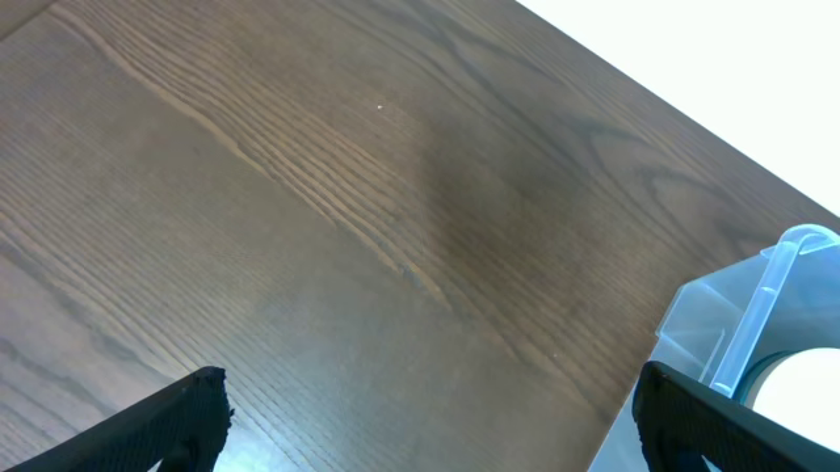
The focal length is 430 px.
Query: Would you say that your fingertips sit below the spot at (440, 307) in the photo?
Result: Yes
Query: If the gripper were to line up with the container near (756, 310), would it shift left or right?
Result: Right
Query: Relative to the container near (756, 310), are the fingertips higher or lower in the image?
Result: Lower
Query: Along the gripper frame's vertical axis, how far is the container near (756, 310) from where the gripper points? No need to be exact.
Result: Down 10 cm
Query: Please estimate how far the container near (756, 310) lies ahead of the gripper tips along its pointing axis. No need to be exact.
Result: 17 cm
